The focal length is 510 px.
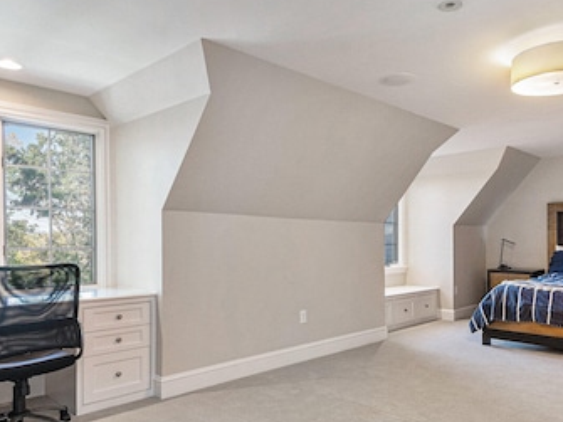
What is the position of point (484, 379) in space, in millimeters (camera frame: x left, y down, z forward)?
(-1614, 1329, 3880)

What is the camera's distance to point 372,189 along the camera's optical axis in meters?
5.11

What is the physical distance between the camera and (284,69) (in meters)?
3.53

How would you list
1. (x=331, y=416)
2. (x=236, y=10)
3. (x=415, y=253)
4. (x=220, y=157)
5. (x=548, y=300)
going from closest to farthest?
(x=236, y=10) < (x=331, y=416) < (x=220, y=157) < (x=548, y=300) < (x=415, y=253)

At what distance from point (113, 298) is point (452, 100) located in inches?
118

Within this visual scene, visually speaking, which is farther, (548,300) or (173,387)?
(548,300)

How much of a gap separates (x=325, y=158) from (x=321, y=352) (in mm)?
1816

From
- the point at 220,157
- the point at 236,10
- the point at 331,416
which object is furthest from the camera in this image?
the point at 220,157

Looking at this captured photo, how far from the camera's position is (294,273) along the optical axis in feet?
15.2

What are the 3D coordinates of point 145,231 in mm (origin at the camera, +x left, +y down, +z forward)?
(994, 155, 3966)

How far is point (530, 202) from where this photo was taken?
6.81m

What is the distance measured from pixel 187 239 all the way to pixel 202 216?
0.73 feet

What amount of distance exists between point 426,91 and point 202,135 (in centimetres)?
175

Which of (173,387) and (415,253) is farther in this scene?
(415,253)

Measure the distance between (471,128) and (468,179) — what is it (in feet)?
4.42

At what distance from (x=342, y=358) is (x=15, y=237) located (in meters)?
2.83

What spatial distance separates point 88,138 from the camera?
14.4ft

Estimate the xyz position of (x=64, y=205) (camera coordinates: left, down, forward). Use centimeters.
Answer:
(167, -3, 422)

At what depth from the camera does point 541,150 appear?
20.4 ft

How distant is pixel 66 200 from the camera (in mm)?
4240

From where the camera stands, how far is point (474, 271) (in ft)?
23.0

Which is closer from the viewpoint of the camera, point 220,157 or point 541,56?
point 541,56

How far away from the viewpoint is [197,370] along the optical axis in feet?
12.7
